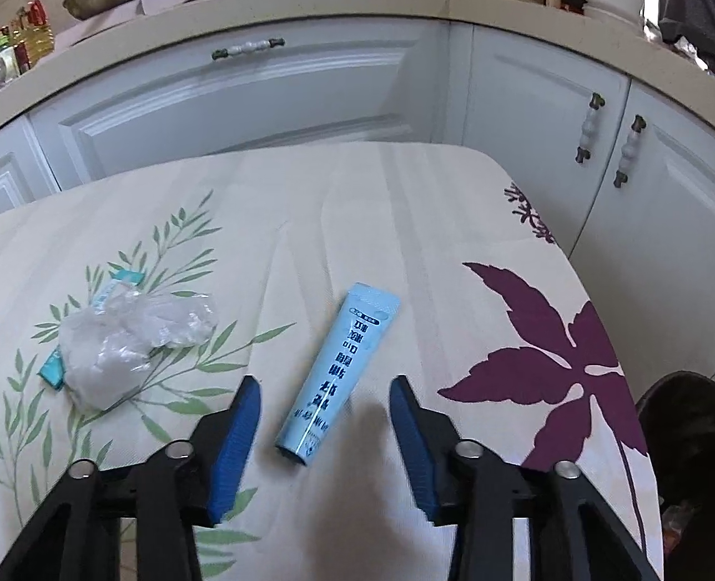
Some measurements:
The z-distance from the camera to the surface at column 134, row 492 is 6 cm.
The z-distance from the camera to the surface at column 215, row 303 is 17 cm.
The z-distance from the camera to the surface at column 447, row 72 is 62 cm.
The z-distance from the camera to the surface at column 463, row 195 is 24 cm.
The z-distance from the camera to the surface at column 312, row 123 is 59 cm.
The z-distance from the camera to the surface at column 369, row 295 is 16 cm.
